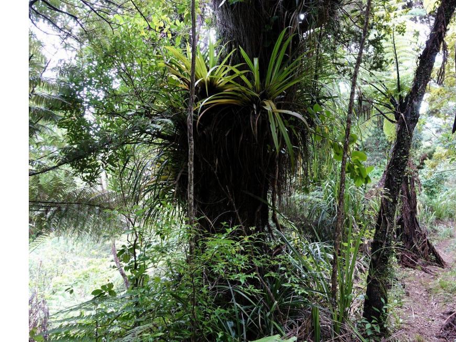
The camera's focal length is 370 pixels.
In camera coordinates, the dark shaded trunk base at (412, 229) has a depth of 4.40 meters.
